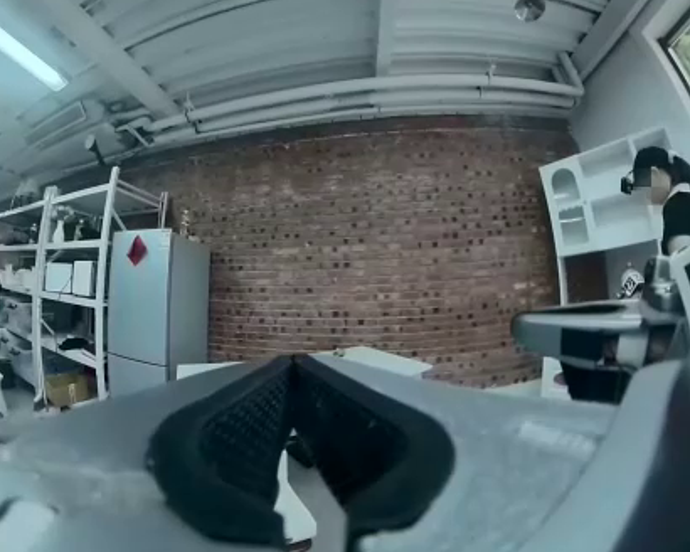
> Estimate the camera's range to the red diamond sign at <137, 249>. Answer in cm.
119.9 cm
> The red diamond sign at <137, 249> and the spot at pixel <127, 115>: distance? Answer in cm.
139.9 cm
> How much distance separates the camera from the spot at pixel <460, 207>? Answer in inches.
70.4 in
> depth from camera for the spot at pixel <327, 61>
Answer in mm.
1491 mm
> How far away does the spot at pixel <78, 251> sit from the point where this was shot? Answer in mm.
1348 mm
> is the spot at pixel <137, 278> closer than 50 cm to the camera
no
